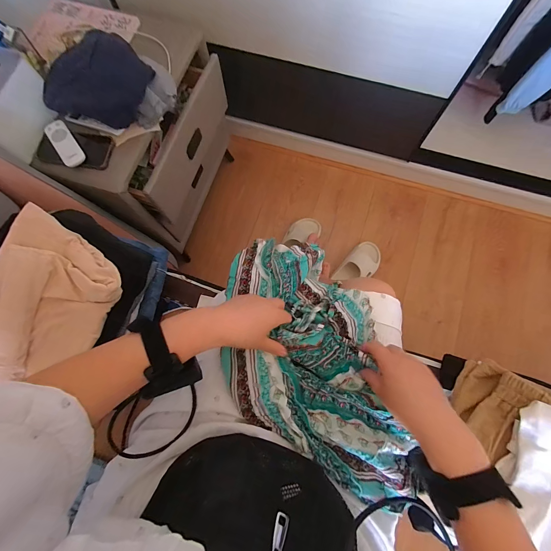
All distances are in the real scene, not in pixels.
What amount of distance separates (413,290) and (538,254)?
17.45 inches

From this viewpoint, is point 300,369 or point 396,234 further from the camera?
point 396,234

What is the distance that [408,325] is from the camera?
96.8cm

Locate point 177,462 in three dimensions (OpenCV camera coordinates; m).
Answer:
(-0.115, 0.219, 0.332)

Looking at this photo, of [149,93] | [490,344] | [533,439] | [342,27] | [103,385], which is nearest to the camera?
[103,385]

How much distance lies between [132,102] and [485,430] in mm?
808

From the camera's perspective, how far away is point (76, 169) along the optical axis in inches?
22.17

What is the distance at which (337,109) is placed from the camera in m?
1.025

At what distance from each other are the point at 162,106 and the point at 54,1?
1.461ft

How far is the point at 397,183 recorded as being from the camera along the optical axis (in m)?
1.080

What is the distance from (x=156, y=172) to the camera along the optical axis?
61.9cm

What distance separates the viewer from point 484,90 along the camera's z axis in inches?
39.06

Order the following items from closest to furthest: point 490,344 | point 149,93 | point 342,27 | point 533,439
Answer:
point 533,439 → point 149,93 → point 342,27 → point 490,344

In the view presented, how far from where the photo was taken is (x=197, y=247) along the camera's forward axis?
995mm

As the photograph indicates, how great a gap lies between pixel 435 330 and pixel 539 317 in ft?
1.165

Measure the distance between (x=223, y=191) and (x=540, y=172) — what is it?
119.5cm

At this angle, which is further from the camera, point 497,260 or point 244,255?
point 497,260

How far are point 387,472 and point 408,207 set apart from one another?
924 millimetres

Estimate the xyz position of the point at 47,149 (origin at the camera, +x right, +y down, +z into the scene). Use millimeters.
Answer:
(-456, -252, 568)

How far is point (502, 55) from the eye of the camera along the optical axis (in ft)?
2.688

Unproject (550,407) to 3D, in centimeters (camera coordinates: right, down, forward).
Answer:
(33.6, 16.2, 34.8)

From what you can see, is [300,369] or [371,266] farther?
[371,266]

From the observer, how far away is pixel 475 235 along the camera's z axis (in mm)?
1007
